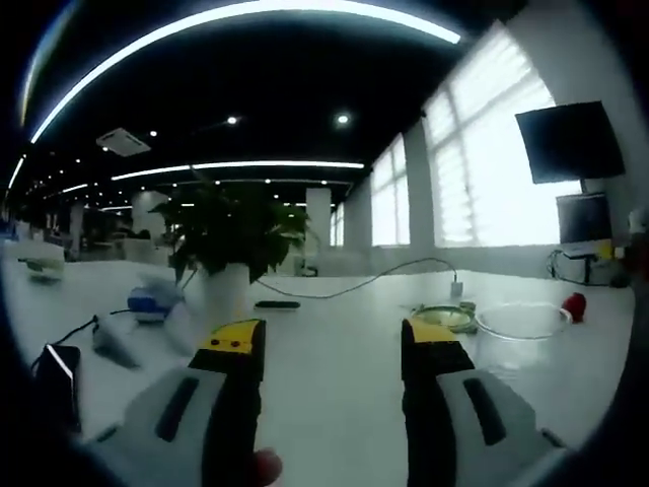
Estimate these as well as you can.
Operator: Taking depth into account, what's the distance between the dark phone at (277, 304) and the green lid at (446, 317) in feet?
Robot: 1.4
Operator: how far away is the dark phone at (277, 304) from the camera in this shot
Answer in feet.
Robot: 1.7
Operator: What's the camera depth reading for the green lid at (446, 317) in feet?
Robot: 1.4
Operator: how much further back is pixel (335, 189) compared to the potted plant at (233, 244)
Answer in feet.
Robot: 18.4
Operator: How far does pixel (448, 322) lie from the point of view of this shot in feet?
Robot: 1.3
